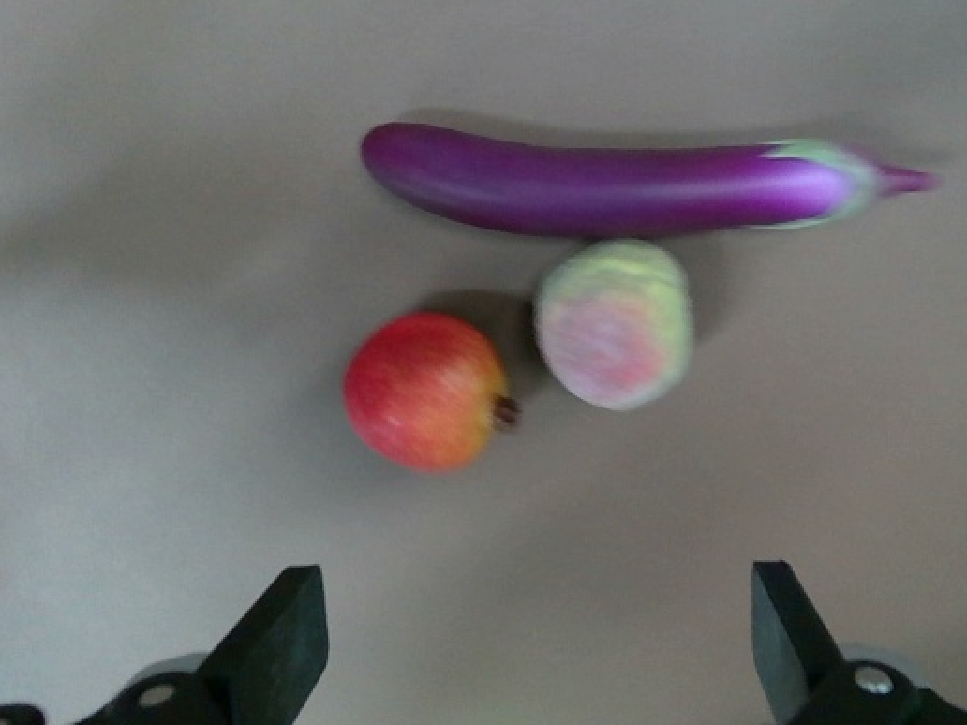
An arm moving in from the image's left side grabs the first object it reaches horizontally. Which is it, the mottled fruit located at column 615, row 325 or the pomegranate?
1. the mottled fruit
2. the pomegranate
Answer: 2.
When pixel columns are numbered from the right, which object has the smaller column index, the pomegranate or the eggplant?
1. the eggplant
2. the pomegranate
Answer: 1.
